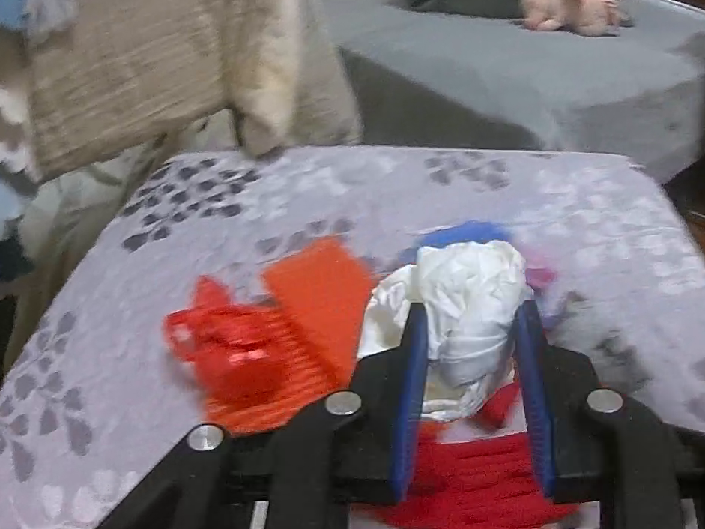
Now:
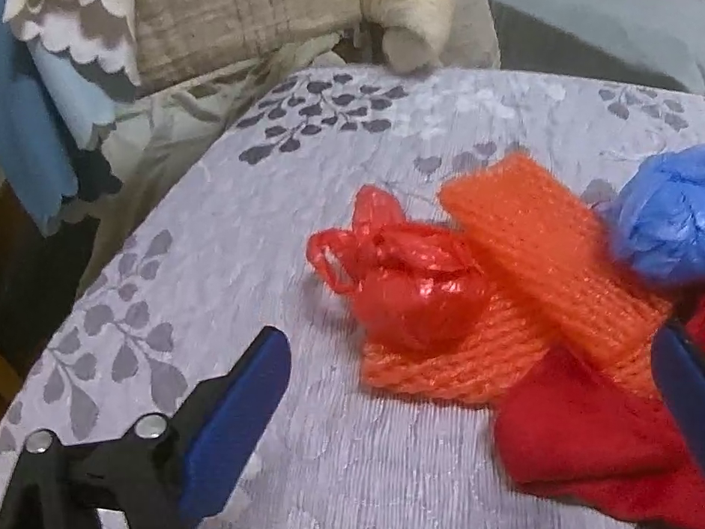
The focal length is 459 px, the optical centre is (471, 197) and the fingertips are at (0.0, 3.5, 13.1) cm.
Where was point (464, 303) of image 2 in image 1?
[267, 365]
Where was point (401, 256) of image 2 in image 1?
[220, 333]
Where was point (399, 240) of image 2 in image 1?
[219, 320]
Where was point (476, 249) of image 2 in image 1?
[288, 321]
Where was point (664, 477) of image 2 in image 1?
[429, 497]
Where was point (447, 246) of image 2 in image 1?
[256, 322]
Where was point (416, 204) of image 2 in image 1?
[253, 282]
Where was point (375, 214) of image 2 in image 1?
[207, 300]
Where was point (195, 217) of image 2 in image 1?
[91, 300]
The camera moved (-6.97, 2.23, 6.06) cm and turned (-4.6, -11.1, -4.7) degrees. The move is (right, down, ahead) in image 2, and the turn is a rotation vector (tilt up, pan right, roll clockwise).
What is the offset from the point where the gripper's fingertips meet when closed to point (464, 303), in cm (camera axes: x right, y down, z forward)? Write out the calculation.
Same point in image 1: (267, 365)
Lens distortion: too large to triangulate
Depth ~ 18.1 cm
Right of the camera = (x - centre x) * depth / focal length = (464 - 471) * 18.1 / 459 = -0.3 cm
Down from the camera = (y - centre y) * depth / focal length = (303 - 197) * 18.1 / 459 = 4.2 cm
Offset = (right, down, depth) - fingertips = (-0.3, 4.2, 18.1) - (0.0, 3.5, 13.1) = (-0.3, 0.7, 5.0) cm
Between the fingers? no
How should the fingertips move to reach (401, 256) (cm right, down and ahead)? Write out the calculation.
Same point in image 1: (220, 333)
Lens distortion: too large to triangulate
Depth ~ 18.1 cm
Right of the camera = (x - centre x) * depth / focal length = (401 - 471) * 18.1 / 459 = -2.8 cm
Down from the camera = (y - centre y) * depth / focal length = (256 - 197) * 18.1 / 459 = 2.3 cm
Offset = (right, down, depth) - fingertips = (-2.8, 2.3, 18.1) - (0.0, 3.5, 13.1) = (-2.8, -1.2, 5.0) cm
Between the fingers? no
